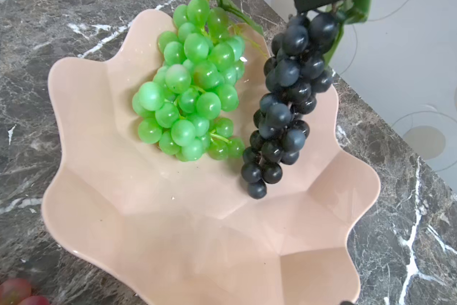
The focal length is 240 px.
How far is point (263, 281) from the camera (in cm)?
17.3
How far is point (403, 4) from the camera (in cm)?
34.5
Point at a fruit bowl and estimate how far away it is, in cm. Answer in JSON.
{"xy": [227, 261], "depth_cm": 18.6}
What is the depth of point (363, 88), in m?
0.433
